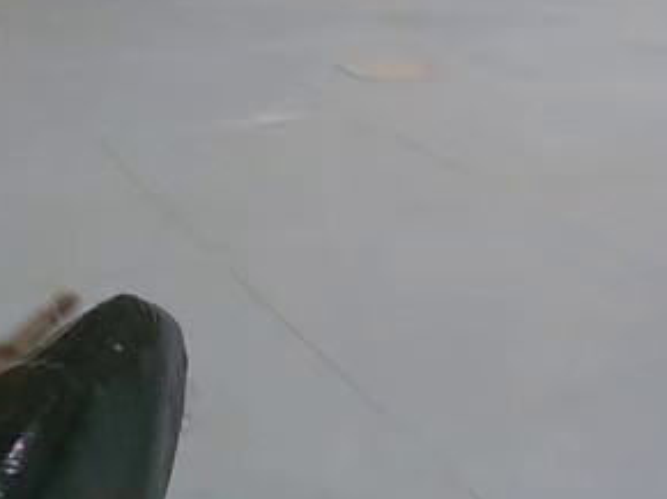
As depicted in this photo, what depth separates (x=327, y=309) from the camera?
0.251 m

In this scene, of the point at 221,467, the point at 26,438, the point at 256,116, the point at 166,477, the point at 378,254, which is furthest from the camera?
the point at 256,116

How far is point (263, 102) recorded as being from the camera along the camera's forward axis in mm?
402

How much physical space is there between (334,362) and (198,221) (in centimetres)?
8.8

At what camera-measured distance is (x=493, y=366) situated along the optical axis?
8.96 inches

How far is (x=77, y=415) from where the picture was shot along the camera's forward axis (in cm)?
7.1

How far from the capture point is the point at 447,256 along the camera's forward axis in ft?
0.920

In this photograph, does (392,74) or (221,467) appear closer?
(221,467)

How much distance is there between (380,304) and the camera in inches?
9.99

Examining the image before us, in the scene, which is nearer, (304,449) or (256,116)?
(304,449)

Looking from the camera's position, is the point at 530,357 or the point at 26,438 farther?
the point at 530,357

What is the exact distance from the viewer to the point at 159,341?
95 millimetres

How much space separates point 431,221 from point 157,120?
13.3cm

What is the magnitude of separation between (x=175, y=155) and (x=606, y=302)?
0.168 metres

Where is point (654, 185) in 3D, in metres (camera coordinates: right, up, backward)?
(0.117, 0.023, -0.334)

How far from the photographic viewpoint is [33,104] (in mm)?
392

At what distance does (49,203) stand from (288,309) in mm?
102

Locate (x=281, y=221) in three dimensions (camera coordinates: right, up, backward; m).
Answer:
(-0.016, 0.008, -0.299)

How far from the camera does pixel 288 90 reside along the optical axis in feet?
1.366

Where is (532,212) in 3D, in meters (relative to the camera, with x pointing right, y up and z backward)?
(0.067, 0.012, -0.310)

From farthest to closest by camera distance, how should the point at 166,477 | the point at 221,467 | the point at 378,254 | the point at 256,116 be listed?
1. the point at 256,116
2. the point at 378,254
3. the point at 221,467
4. the point at 166,477

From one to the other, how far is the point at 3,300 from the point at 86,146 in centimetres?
11.4

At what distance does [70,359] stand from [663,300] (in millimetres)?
211
